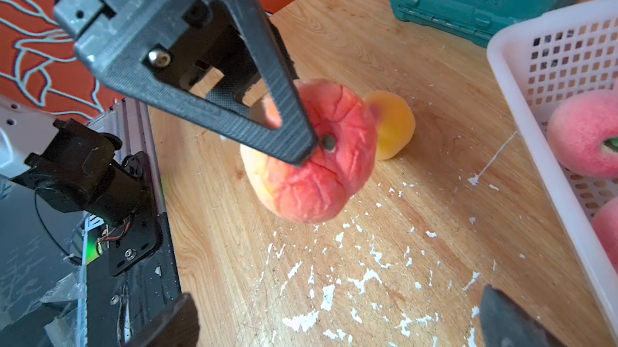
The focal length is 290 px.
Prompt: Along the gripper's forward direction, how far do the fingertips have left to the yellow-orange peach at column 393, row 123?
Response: 23 cm.

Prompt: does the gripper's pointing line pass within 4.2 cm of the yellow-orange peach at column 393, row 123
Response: No.

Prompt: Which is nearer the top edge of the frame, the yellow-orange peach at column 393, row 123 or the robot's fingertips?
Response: The yellow-orange peach at column 393, row 123.

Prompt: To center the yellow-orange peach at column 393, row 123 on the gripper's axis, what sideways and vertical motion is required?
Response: Right 6 cm and down 4 cm.

